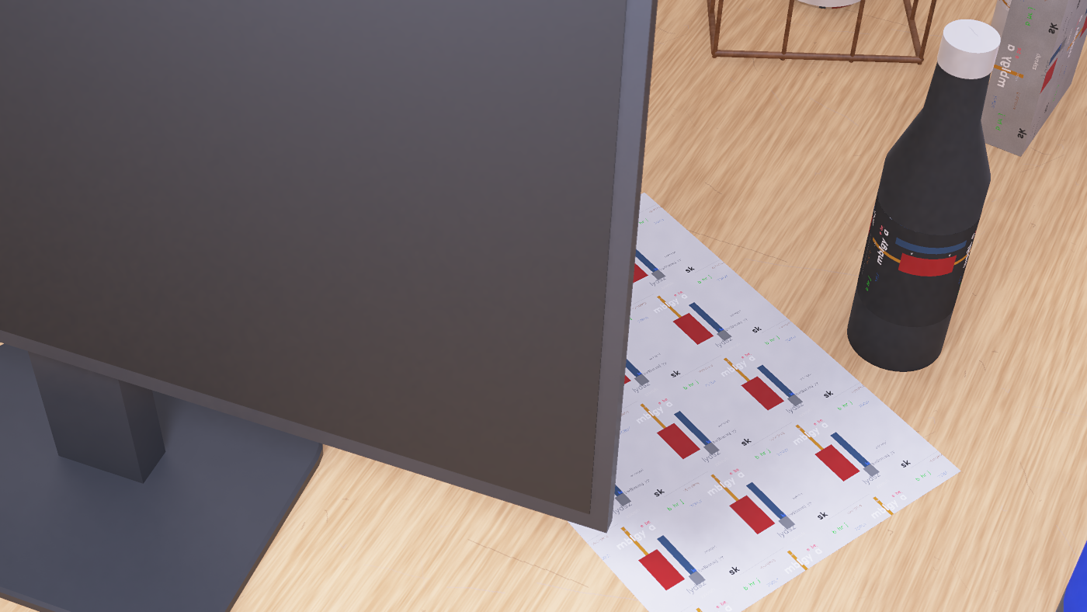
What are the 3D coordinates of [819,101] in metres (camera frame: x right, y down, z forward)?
(0.202, -0.150, 1.196)

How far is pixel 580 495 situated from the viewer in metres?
0.77

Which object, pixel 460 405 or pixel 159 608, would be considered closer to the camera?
pixel 460 405

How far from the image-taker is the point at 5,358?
0.98 m

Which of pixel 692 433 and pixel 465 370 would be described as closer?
pixel 465 370

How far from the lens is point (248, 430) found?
0.95 meters

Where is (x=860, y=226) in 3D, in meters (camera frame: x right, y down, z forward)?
(0.214, -0.054, 1.101)

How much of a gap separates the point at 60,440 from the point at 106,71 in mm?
306

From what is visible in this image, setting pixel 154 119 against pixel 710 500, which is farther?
pixel 710 500

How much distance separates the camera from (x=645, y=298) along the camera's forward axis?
1048 millimetres

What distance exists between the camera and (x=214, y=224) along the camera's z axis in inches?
28.68

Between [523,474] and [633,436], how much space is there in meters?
0.20

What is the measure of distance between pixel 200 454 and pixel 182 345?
15.4 cm

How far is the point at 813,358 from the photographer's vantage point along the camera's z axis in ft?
3.33

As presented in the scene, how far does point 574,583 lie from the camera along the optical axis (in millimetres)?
892

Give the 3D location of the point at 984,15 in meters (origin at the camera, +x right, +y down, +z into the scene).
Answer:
(0.345, -0.227, 1.277)

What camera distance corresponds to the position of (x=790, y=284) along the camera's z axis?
106.0cm

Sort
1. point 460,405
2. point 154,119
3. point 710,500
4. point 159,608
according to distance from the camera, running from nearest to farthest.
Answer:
point 154,119 → point 460,405 → point 159,608 → point 710,500

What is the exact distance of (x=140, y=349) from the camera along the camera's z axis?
814mm

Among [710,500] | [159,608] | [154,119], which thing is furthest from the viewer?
[710,500]

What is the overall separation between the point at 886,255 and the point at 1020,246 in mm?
182

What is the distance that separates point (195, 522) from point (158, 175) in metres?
0.26

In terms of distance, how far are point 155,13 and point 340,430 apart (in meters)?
0.24
